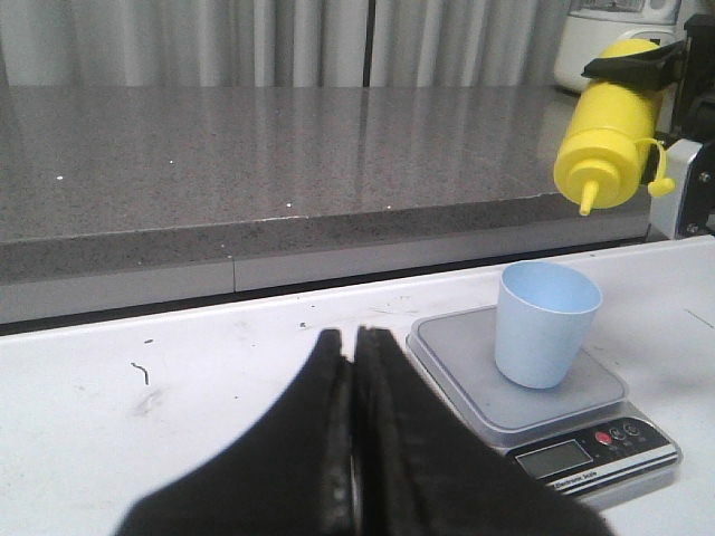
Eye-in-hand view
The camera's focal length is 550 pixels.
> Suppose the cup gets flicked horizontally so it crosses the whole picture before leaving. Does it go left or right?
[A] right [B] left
[B]
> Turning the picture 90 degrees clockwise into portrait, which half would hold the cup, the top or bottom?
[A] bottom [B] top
[A]
